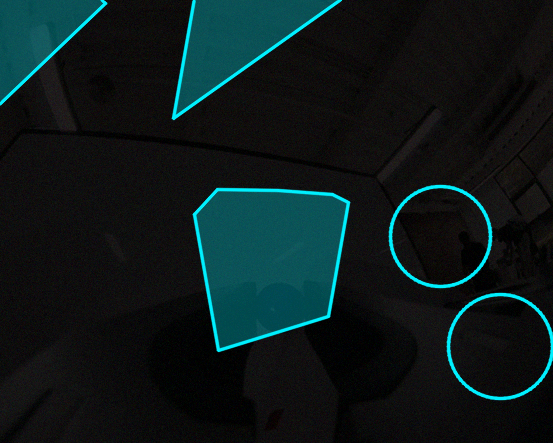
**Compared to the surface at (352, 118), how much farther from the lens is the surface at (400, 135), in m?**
0.48

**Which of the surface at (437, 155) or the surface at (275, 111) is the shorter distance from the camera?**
surface at (275, 111)

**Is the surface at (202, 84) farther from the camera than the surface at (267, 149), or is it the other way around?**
surface at (267, 149)

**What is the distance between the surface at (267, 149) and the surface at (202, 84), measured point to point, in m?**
1.02

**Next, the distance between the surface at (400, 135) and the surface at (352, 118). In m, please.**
1.01

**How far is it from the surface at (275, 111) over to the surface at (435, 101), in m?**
1.97

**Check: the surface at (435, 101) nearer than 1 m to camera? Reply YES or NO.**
NO

